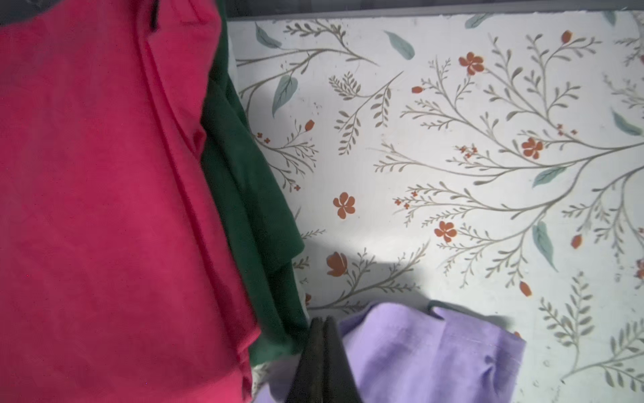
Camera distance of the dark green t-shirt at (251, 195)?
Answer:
Around 12.8 centimeters
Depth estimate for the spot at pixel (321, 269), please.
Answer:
Around 15.9 centimeters
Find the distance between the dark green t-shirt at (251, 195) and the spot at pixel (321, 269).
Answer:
Around 7.0 centimeters
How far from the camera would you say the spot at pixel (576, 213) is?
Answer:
Around 16.3 centimeters
